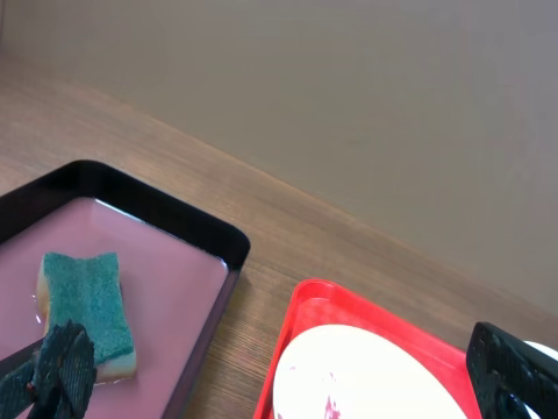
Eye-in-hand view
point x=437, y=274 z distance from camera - 58.1 cm.
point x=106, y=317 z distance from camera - 24.4 cm.
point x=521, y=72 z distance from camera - 50.1 cm.
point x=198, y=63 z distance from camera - 56.3 cm.
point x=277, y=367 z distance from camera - 29.2 cm.
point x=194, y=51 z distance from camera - 55.6 cm.
